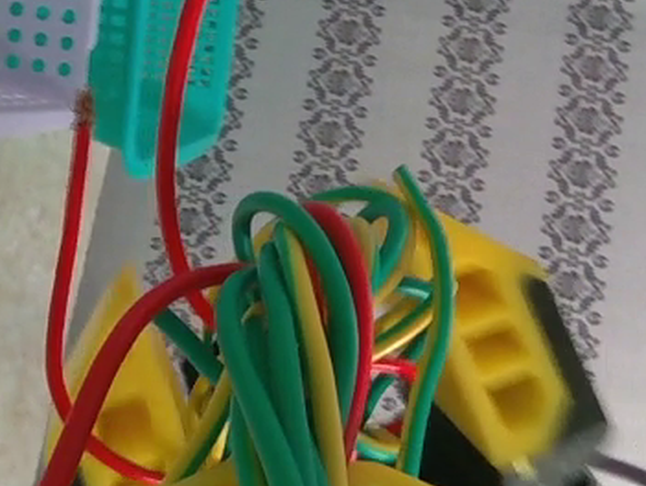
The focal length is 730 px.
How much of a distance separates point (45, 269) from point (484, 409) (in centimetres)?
52.0

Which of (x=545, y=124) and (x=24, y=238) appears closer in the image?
(x=24, y=238)

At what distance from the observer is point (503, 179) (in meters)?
0.769

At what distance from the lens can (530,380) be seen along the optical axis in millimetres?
146

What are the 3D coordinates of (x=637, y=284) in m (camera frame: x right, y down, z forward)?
(0.322, 0.042, 0.748)

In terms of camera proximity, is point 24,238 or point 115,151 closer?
point 24,238

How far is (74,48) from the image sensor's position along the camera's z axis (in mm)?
403

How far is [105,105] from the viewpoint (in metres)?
0.429

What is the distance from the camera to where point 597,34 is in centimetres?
79.4

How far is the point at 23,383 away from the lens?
585mm

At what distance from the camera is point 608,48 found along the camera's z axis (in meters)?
0.791

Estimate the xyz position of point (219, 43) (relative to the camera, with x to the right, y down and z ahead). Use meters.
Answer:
(-0.094, -0.181, 0.653)

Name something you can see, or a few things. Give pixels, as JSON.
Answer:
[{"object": "red wire", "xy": [168, 138]}]

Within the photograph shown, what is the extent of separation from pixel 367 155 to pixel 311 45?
0.140 meters

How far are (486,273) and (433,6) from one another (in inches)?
28.05

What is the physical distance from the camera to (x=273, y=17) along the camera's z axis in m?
0.804

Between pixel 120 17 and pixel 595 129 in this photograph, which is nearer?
pixel 120 17

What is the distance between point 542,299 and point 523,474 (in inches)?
1.37
